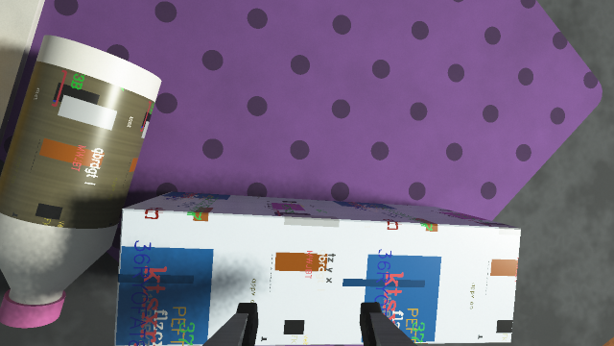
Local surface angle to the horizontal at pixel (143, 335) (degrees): 0°
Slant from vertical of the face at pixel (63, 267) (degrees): 38°
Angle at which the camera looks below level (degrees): 81°
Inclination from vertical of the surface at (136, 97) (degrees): 28°
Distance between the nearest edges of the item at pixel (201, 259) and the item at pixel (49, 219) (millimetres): 20 millimetres
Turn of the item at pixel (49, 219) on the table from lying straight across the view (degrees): 73°
